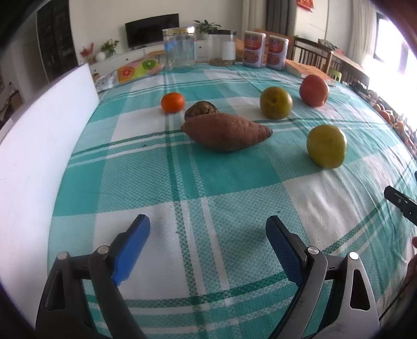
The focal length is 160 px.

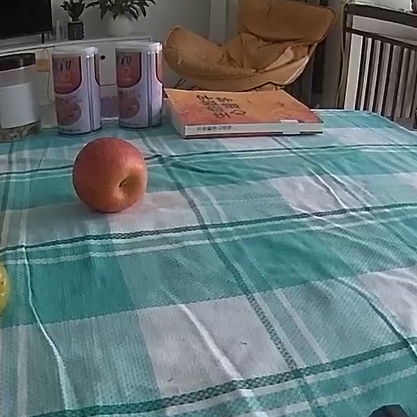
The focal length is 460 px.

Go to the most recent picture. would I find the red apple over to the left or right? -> left
